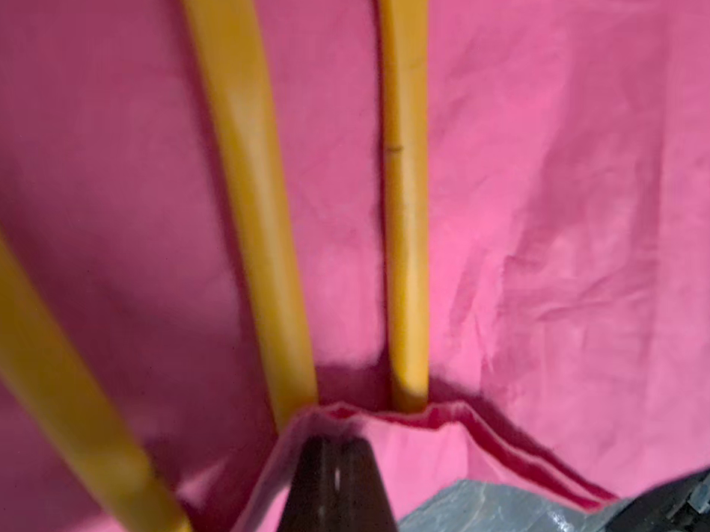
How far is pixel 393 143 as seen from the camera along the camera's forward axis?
75mm

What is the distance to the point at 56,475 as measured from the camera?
77 millimetres

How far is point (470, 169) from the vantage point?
8.7 centimetres

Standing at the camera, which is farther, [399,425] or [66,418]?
[399,425]

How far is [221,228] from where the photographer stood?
0.230ft

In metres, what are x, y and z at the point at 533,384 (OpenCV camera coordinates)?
(0.040, 0.024, 0.122)

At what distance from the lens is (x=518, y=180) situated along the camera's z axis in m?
0.092

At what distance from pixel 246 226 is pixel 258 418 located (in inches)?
1.49

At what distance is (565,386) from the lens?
121 millimetres

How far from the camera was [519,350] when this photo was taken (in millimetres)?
118

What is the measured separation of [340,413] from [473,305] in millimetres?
34

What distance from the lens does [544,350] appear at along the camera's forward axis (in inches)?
4.58

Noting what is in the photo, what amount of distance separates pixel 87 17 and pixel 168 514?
0.075 metres

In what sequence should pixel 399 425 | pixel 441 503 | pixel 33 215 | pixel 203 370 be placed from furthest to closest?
pixel 441 503, pixel 399 425, pixel 203 370, pixel 33 215

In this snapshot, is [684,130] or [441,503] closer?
[684,130]

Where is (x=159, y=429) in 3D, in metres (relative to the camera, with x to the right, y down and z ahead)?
(-0.031, 0.023, 0.083)

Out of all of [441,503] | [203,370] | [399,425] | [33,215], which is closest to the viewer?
[33,215]

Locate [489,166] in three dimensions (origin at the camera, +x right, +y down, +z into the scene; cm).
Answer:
(2.3, -1.7, 8.8)

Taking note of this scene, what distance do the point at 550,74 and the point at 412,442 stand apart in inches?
2.86

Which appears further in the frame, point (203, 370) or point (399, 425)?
point (399, 425)

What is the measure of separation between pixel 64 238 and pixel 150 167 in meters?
0.013

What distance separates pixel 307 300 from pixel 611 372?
0.237 feet

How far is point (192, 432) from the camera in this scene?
8.6cm
